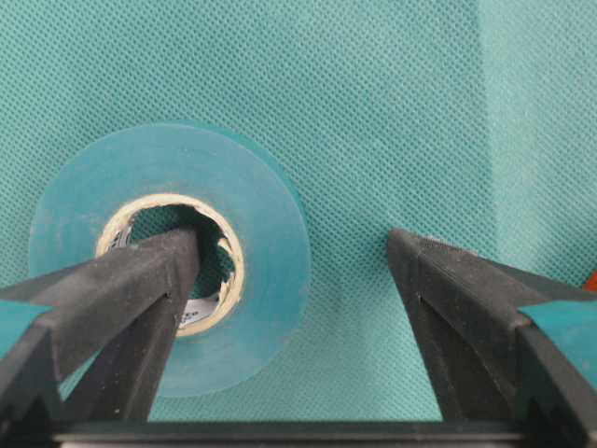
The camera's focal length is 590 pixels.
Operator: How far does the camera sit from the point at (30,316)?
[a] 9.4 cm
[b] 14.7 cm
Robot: [a] 9.4 cm
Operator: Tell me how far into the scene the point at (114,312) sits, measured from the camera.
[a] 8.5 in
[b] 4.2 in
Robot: [b] 4.2 in
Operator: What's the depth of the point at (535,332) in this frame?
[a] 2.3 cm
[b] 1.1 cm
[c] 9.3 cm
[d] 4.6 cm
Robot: [c] 9.3 cm
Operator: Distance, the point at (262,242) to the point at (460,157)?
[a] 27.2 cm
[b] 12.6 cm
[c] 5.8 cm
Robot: [c] 5.8 cm
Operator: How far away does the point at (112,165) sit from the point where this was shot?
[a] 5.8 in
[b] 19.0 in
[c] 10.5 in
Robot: [a] 5.8 in
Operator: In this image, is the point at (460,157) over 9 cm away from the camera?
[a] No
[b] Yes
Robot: [b] Yes
